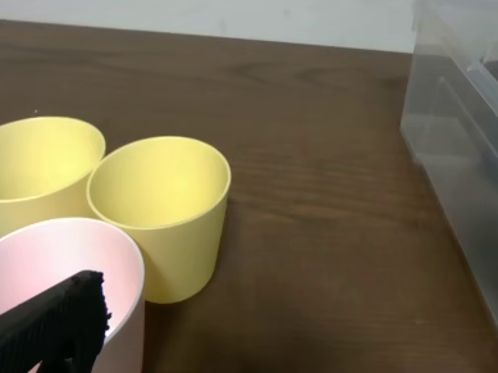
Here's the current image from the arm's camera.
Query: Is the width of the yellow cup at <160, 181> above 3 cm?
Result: Yes.
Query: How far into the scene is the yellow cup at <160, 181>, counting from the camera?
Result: Looks like 0.274 m.
